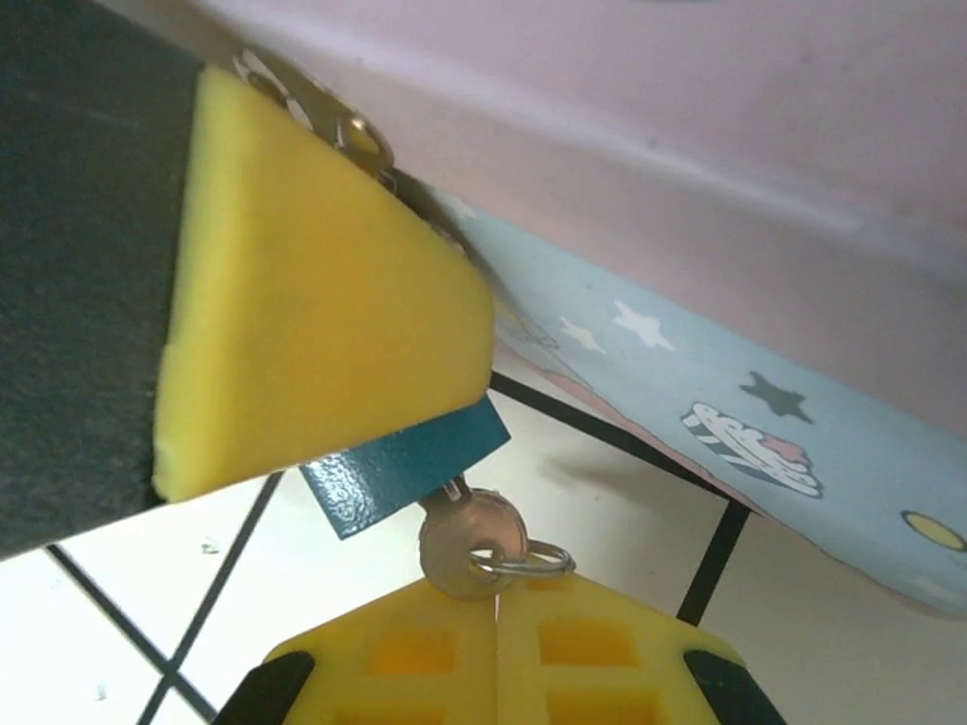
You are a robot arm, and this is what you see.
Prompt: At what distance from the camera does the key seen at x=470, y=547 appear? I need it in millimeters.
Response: Depth: 80 millimeters.

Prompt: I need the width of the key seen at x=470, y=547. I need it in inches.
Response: My estimate is 0.6 inches.

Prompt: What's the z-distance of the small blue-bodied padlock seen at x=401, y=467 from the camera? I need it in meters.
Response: The depth is 0.077 meters.

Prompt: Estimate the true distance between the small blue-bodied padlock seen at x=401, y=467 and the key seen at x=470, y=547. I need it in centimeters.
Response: Approximately 1.5 centimeters.

